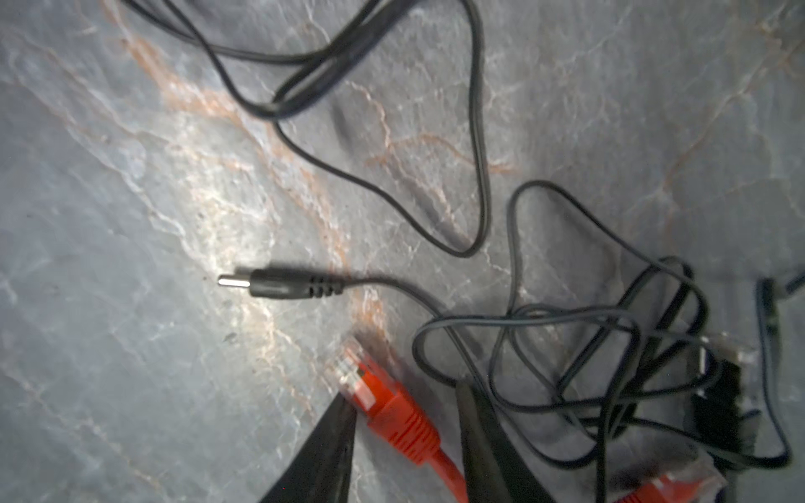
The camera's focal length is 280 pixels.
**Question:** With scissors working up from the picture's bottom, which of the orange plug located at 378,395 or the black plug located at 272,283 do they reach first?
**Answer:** the orange plug

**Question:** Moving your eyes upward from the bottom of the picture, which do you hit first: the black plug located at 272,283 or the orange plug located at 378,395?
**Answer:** the orange plug

